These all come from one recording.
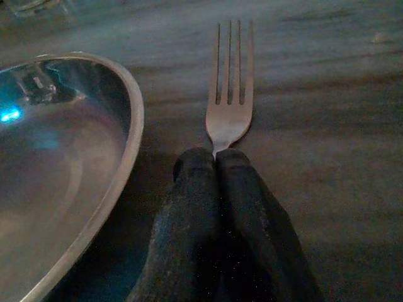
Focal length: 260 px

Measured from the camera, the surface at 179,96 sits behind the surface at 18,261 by 0.035 metres.
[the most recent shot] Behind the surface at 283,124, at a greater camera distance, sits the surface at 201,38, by 0.058 metres.
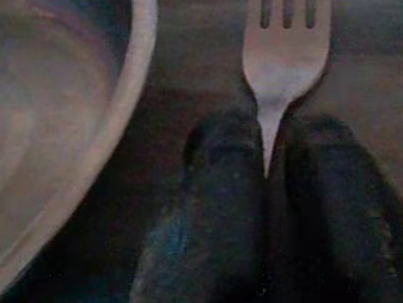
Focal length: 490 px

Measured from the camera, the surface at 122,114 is 0.080 metres away.
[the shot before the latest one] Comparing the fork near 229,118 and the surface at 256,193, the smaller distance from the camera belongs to the surface at 256,193.
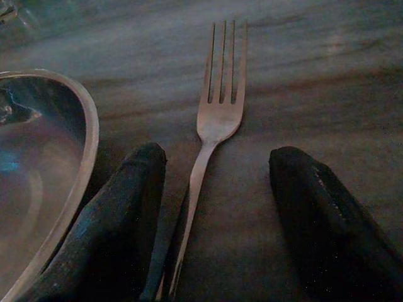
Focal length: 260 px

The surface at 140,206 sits 0.068 metres from the camera.
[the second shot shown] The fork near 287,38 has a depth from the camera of 0.120 metres.
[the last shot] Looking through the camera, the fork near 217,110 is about 0.121 metres away.
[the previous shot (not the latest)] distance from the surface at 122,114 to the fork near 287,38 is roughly 0.057 metres
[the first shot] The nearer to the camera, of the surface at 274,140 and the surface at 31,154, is the surface at 274,140.
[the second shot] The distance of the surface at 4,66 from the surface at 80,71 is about 0.024 metres.
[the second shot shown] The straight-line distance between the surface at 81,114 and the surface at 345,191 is 0.072 metres.
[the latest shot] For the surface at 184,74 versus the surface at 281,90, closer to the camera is the surface at 281,90.
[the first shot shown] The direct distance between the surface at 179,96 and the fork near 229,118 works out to 0.032 metres.
